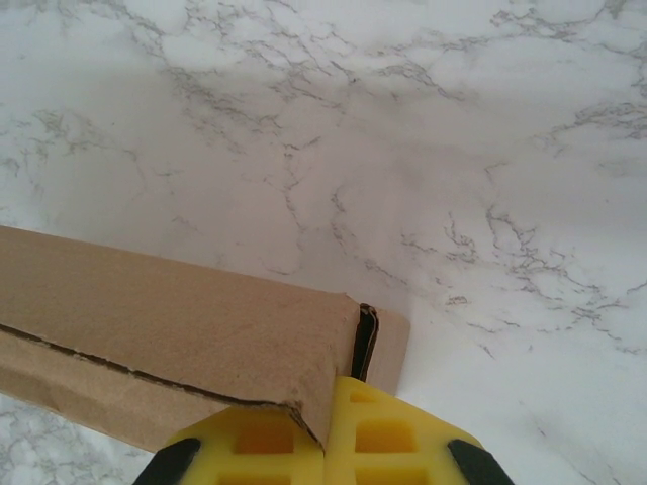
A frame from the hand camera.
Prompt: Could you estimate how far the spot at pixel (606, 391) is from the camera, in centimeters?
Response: 21.9 cm

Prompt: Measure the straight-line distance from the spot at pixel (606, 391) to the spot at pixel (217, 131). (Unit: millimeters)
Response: 309 mm

